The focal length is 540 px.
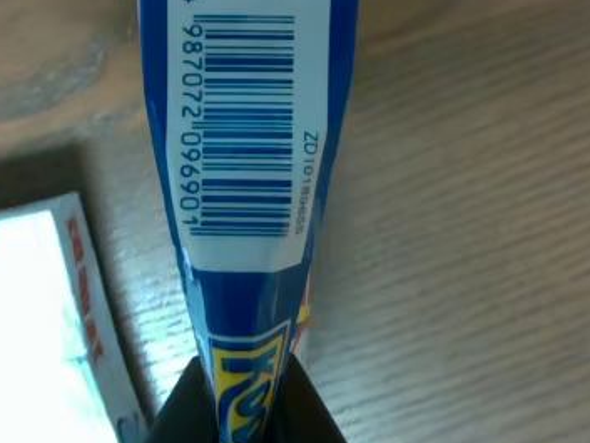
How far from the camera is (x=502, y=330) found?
189 millimetres

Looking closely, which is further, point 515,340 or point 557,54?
point 515,340

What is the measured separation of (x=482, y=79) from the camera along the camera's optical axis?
0.167 m

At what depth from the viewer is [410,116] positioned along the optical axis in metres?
0.167

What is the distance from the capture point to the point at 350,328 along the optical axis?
184 mm

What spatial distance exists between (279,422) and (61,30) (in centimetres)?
13.0

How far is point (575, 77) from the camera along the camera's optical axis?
0.557ft

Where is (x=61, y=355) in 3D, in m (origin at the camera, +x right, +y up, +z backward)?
(-0.065, -0.037, -0.146)

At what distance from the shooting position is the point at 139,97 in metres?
0.157

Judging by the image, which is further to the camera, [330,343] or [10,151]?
[330,343]

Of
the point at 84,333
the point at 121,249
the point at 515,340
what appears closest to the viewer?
the point at 84,333

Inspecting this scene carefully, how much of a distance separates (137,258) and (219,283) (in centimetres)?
10.8

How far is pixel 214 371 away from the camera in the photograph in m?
0.071

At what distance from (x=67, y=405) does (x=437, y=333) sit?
118 millimetres

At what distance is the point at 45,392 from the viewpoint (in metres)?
0.149

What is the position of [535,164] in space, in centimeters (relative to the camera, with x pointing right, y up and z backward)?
(7.4, 1.8, -17.6)

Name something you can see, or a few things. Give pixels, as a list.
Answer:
- blue box (239, 117)

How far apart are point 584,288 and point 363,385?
0.079 metres
